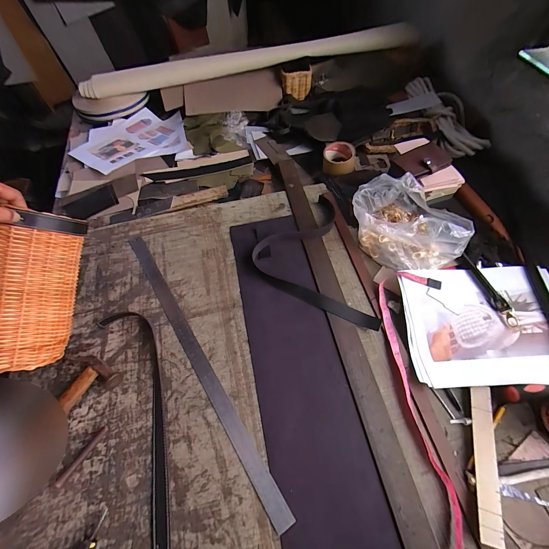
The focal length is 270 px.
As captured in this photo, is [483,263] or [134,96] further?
[134,96]

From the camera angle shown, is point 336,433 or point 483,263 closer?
point 336,433

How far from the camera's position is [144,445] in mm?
453

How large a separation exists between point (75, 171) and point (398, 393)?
102.2cm

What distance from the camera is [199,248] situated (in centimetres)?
65.0

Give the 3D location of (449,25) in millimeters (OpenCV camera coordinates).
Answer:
(564, -803, 883)

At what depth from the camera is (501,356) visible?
48.4 cm

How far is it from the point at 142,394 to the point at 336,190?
64.3 cm

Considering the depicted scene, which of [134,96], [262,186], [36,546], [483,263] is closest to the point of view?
[36,546]

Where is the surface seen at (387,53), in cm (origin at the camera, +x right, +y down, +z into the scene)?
(42.3, -82.9, 102.7)

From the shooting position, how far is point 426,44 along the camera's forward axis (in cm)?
95.9

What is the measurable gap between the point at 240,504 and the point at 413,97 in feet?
3.73

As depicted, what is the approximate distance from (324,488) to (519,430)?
0.33 meters

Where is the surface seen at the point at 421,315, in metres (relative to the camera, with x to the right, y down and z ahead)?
(0.279, 0.078, 0.522)

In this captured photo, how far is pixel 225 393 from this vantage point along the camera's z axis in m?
0.48

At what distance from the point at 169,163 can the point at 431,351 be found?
821 millimetres

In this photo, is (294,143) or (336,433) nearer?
(336,433)

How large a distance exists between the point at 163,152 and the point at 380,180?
0.64 m

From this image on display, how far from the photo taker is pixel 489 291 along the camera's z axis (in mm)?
537

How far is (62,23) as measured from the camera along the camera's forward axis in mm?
1229

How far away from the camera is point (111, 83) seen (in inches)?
40.46

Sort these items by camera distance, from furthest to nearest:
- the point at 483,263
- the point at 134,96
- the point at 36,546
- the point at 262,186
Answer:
1. the point at 134,96
2. the point at 262,186
3. the point at 483,263
4. the point at 36,546

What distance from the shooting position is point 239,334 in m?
0.54
